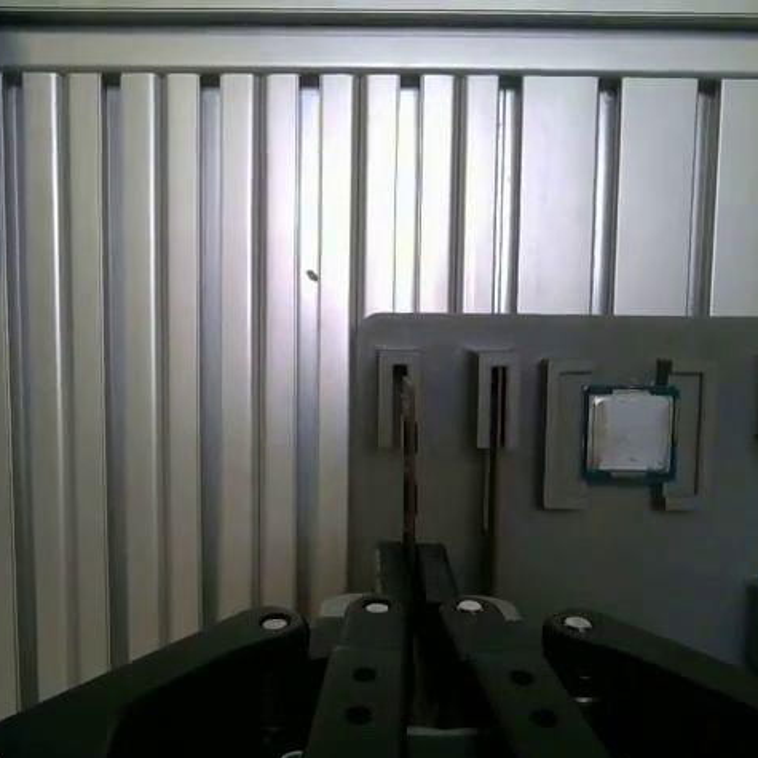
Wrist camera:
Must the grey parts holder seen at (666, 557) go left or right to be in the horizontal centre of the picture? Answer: Left.
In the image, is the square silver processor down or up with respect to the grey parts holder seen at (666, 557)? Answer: Up.
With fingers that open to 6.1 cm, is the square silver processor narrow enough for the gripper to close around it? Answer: Yes.
